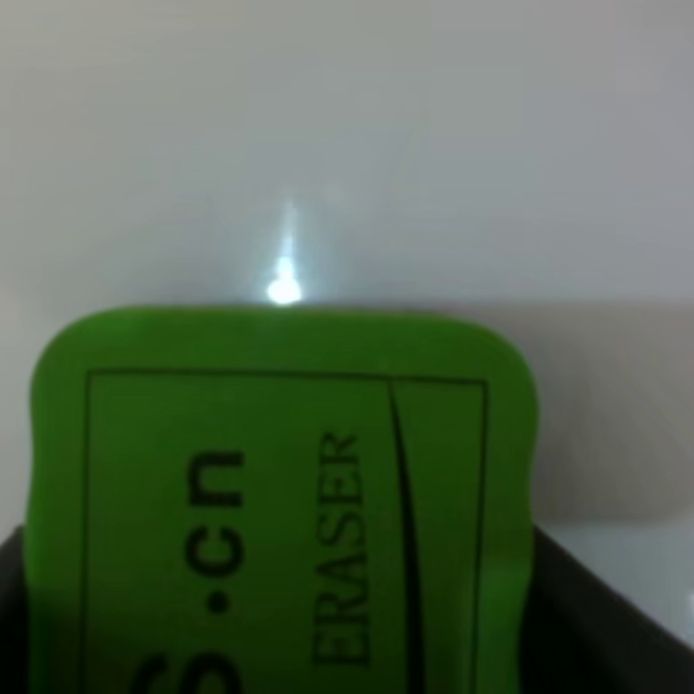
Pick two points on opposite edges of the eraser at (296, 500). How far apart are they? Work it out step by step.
True span ≈ 5.4 cm
Opposite edges: (29, 500), (529, 500)
Span in pixels = 529 − 29 = 500 px
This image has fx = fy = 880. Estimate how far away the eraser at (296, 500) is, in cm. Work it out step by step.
Distance = focal length × true span / span in pixels = 880 × 5.4 / 500 = 9.5 cm
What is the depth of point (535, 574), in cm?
9.9
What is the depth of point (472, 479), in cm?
9.6
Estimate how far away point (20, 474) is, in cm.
13.4
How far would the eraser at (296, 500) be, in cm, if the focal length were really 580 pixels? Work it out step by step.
Distance = focal length × true span / span in pixels = 580 × 5.4 / 500 = 6.3 cm
